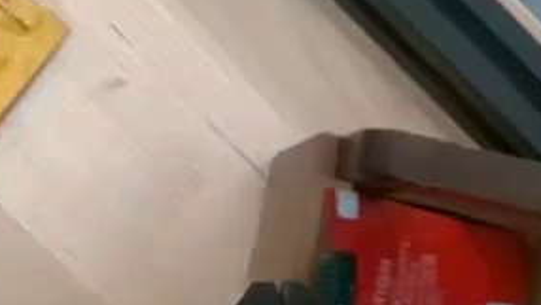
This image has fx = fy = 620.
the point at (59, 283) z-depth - 6.0 in
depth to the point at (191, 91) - 6.4 in
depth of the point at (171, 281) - 6.2 in
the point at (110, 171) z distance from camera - 6.2 in
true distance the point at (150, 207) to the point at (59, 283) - 1.2 in
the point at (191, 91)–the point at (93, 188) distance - 1.4 in
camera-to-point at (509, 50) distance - 6.3 in
